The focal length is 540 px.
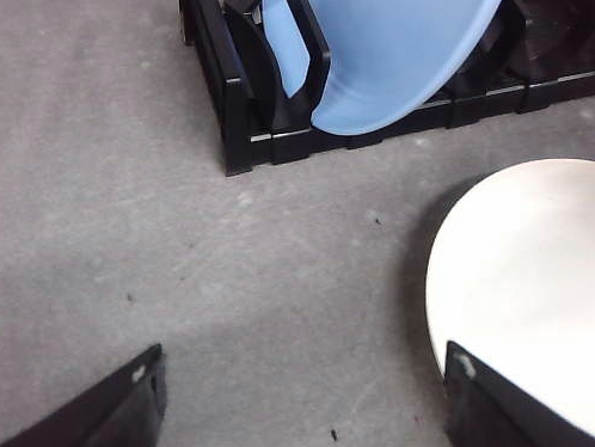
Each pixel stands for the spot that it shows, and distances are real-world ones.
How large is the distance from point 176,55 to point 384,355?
24.0 centimetres

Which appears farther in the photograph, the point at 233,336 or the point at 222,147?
the point at 222,147

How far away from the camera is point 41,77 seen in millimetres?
351

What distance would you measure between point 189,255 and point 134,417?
20.6 centimetres

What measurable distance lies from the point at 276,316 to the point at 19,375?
128 mm

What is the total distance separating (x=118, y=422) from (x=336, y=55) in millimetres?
286

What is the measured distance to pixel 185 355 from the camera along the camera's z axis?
0.28 meters

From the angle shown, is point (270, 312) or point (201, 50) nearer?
point (270, 312)

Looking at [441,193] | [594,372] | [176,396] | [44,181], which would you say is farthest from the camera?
[441,193]

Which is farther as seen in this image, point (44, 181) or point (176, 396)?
point (44, 181)

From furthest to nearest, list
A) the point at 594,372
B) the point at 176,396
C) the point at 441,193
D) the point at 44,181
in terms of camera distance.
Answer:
the point at 441,193, the point at 44,181, the point at 594,372, the point at 176,396

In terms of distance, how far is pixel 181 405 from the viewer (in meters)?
0.27

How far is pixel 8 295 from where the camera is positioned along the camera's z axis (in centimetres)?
28.2

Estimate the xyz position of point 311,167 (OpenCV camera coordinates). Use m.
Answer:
(0.009, -0.035, 0.343)

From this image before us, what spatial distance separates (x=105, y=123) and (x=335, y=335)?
7.52 inches

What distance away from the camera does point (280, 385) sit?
27.6cm

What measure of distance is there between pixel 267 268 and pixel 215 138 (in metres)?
0.10

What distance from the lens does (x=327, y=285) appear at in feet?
1.00

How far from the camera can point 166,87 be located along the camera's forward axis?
1.178 ft

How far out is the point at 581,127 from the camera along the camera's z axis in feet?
1.26

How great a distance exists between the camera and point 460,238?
311mm

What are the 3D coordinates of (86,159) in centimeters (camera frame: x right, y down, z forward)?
(-12.5, -3.8, 32.6)

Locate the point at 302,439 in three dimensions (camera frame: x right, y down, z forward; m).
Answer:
(0.003, 0.106, 0.265)
